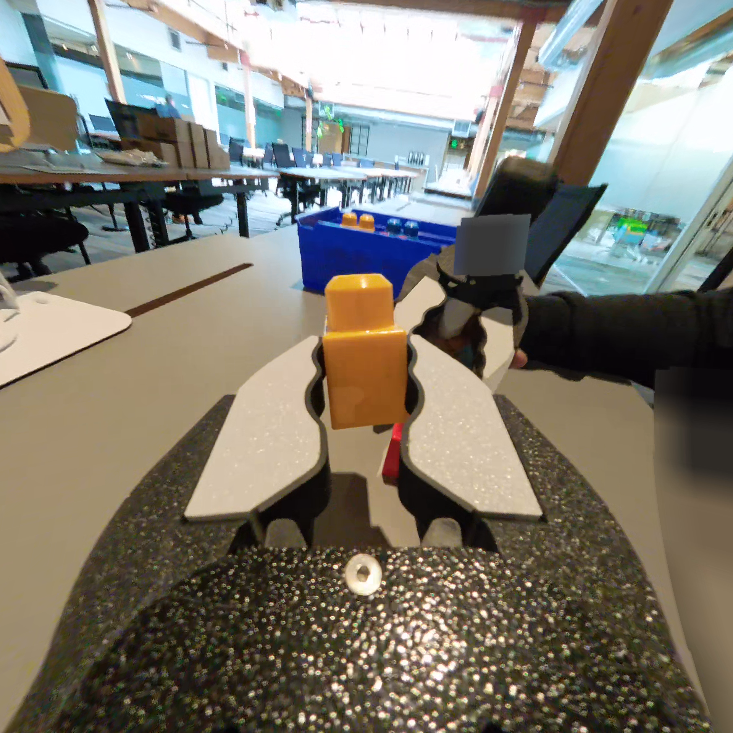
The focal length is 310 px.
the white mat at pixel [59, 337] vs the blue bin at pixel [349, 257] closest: the white mat
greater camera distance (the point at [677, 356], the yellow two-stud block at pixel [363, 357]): the point at [677, 356]
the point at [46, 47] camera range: 4947mm
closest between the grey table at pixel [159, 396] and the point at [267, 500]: the point at [267, 500]
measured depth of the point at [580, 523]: 62mm
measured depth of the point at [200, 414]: 243mm
